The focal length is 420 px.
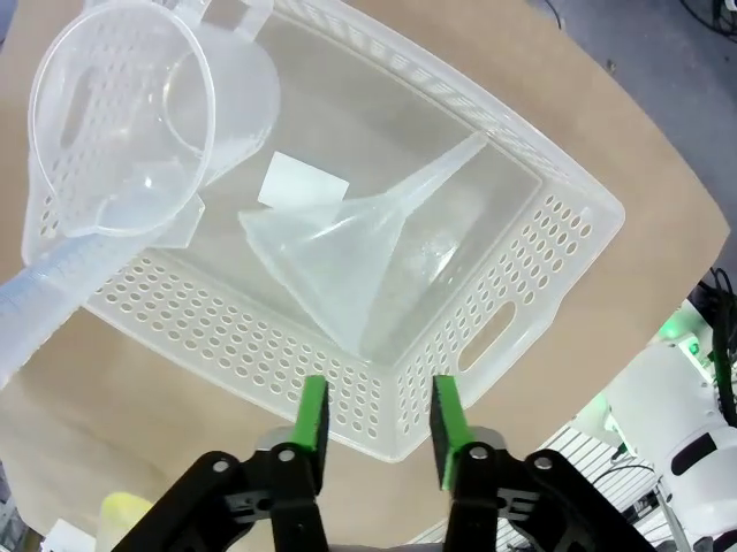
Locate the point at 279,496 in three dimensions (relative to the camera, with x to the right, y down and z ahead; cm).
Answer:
(-2.0, 4.8, 8.5)

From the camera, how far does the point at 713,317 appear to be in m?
0.445

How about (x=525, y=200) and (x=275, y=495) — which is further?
(x=525, y=200)

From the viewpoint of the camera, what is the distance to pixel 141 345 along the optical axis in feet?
1.074

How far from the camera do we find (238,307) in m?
0.294

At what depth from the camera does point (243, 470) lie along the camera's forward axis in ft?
0.316

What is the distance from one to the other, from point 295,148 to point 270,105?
1.26 inches

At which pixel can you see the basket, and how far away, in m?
[552, 230], 0.228 m

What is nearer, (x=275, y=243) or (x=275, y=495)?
(x=275, y=495)

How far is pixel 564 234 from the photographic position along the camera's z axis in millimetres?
214

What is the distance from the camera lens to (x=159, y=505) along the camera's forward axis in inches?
3.13

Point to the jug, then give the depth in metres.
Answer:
[127,125], 0.236 metres

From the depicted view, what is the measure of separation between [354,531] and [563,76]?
51.0cm

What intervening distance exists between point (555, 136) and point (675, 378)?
1.200ft

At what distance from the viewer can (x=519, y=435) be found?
0.360 meters

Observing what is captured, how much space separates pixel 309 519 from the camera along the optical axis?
0.078m

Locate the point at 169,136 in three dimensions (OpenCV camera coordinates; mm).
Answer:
(-132, -98, 245)

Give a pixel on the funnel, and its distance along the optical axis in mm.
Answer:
(356,258), 281 mm

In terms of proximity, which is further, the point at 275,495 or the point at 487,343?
the point at 487,343

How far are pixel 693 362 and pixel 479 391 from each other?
1.282ft
